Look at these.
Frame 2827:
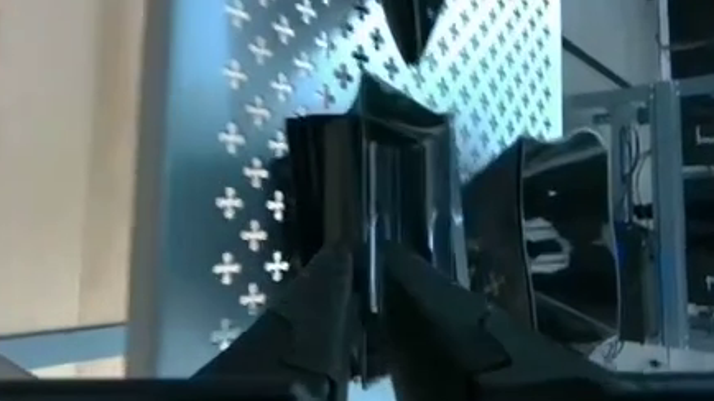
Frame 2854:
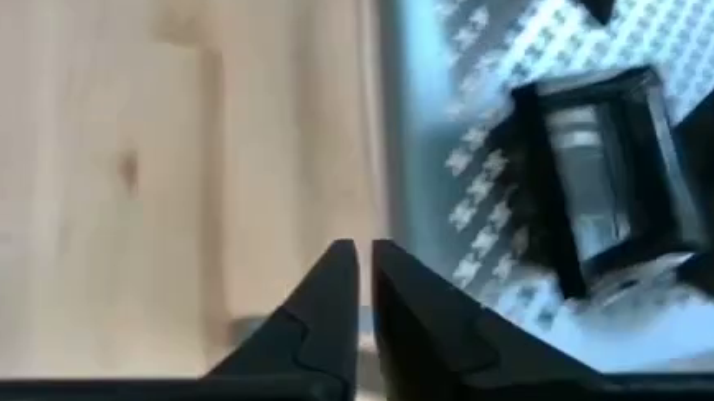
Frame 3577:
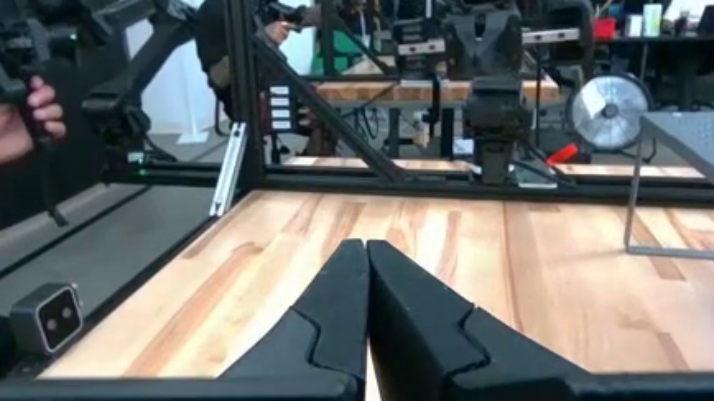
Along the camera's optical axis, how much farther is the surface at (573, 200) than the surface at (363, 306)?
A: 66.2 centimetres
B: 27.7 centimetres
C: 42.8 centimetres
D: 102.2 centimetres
A: 66.2 centimetres
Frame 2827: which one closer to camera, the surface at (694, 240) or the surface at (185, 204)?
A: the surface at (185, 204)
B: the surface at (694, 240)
A: the surface at (185, 204)
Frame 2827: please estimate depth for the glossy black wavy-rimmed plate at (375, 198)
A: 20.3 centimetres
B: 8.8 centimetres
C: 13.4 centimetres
C: 13.4 centimetres
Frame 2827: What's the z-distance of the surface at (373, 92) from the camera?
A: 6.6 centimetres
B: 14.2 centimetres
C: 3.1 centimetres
B: 14.2 centimetres
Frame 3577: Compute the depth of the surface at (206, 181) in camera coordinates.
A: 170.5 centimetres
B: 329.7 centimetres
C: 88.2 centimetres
C: 88.2 centimetres
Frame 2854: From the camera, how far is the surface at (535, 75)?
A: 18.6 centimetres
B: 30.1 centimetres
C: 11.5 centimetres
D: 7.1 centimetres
A: 18.6 centimetres
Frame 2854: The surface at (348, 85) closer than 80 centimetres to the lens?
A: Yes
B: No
A: Yes
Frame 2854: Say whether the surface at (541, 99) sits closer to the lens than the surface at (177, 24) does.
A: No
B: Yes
B: Yes
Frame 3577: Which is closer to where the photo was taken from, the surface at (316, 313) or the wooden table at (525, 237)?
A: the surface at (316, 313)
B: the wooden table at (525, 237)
A: the surface at (316, 313)
